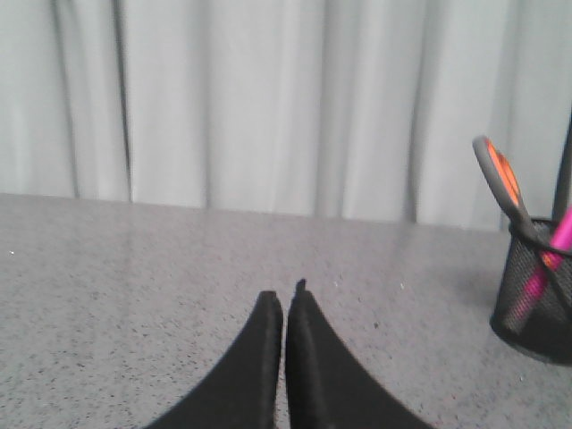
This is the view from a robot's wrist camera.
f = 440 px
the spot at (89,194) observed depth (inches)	24.4
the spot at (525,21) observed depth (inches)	24.3
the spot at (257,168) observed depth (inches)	24.7
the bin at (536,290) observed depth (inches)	14.1
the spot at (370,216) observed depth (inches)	25.9
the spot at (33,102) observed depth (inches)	22.3
